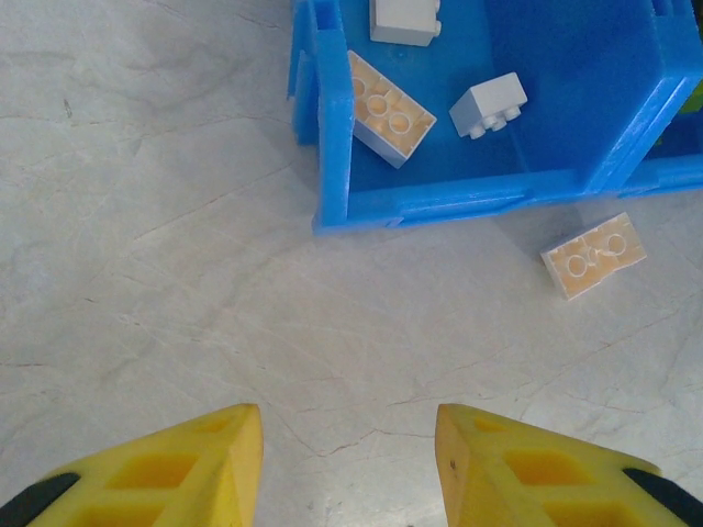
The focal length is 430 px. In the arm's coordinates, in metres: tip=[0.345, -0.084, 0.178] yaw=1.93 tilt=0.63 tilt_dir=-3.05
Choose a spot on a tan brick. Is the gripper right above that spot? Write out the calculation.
Tan brick: at (593, 255)
Where the gripper would land: (294, 367)
Error right in the picture ≈ 0.181 m
Error up in the picture ≈ 0.064 m
Picture right, in the arm's axes = (cos(yaw), sin(yaw)) = (cos(1.93), sin(1.93)) = (-0.352, 0.936)
Picture up, in the arm's axes = (-sin(yaw), cos(yaw)) = (-0.936, -0.352)
Move = error right × picture right + error up × picture up = 0.181 × (-0.352, 0.936) + 0.064 × (-0.936, -0.352) = (-0.124, 0.147) m
New position = tip + move = (0.345, -0.084) + (-0.124, 0.147) = (0.221, 0.063) m
Distance to move = √((-0.124)² + 0.147²) = 0.192 m
Lined up (within 0.02 m)? 0.192 ≥ 0.02, so no
